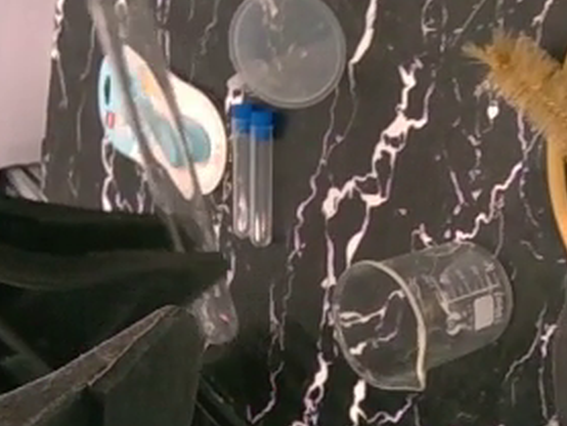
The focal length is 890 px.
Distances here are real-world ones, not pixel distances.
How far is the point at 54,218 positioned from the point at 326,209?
20.3 centimetres

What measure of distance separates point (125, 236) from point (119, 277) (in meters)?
0.028

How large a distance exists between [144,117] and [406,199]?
0.250 m

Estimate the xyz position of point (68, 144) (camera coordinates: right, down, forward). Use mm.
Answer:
(-173, -56, 769)

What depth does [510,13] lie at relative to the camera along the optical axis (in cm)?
39.3

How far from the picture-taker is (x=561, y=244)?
0.388m

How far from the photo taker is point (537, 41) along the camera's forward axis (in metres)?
0.383

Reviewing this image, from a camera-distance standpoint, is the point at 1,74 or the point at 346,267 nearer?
the point at 346,267

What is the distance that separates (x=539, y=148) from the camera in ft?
1.284

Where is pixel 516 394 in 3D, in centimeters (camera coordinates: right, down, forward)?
(11.5, 8.9, 42.3)

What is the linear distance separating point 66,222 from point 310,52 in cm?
20.5

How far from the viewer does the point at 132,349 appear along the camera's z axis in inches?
4.90

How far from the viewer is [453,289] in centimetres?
38.6

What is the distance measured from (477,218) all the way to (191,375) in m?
0.293

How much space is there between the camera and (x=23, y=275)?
1.005 ft

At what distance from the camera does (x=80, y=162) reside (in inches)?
29.75

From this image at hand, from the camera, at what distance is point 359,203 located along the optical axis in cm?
49.4

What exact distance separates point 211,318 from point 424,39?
27.8cm

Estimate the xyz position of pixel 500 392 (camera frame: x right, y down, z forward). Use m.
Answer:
(0.108, 0.089, 0.431)
